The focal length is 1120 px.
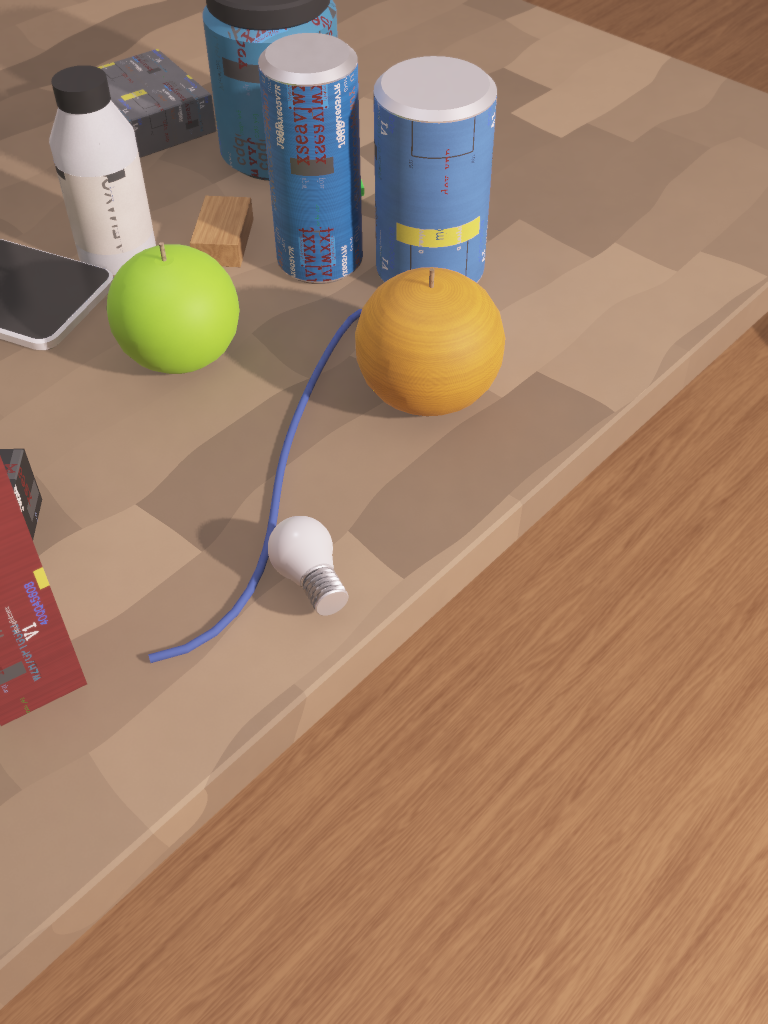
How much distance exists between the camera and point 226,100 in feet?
2.345

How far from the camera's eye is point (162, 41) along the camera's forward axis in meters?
0.886

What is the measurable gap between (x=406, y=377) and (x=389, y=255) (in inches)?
4.98

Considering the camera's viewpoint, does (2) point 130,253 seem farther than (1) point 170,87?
No

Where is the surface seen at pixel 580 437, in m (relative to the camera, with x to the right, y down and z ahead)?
(0.104, -0.039, 0.589)

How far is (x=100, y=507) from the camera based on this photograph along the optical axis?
559mm

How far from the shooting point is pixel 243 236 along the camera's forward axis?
0.693m

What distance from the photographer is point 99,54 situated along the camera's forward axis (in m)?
0.872

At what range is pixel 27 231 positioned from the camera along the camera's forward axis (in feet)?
2.350

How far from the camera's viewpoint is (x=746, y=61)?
2.281 m

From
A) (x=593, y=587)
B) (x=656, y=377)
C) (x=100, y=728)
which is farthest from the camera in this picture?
(x=593, y=587)

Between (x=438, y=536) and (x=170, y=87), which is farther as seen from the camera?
(x=170, y=87)

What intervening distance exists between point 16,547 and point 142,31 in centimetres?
63.0

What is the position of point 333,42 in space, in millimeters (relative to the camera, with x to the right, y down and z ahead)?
(-27, -252, 599)

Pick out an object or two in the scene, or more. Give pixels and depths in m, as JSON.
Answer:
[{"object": "block", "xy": [224, 229], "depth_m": 0.687}]

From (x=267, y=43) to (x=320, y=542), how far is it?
0.342 meters

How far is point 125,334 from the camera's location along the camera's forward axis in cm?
58.8

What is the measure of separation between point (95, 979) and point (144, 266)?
2.569ft
